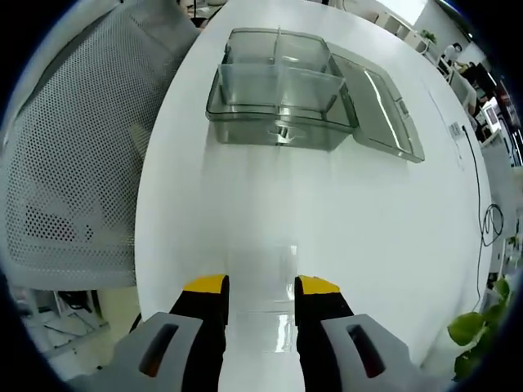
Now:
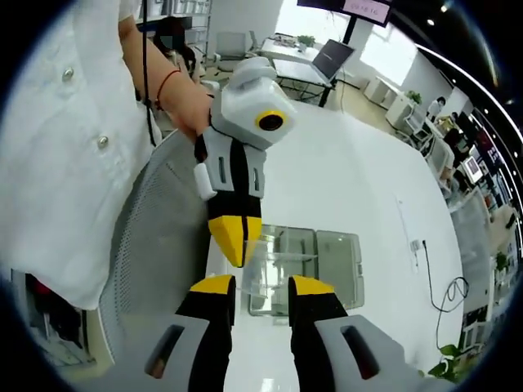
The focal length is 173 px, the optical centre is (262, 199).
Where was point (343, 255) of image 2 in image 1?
[374, 83]
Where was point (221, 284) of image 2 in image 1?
on the gripper
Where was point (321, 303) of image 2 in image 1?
on the gripper
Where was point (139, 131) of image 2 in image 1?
out of view
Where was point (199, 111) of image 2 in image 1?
out of view
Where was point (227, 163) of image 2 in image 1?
out of view
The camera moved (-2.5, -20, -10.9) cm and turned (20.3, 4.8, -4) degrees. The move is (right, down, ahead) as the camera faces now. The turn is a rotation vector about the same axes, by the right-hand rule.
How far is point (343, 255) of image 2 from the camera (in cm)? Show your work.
In image 1: (374, 83)
Lens distortion: too large to triangulate
Depth by eye ≈ 32.4 cm
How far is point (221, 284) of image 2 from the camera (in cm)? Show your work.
In image 1: it moves with the camera, so can't triangulate
Depth by eye ≈ 9.0 cm
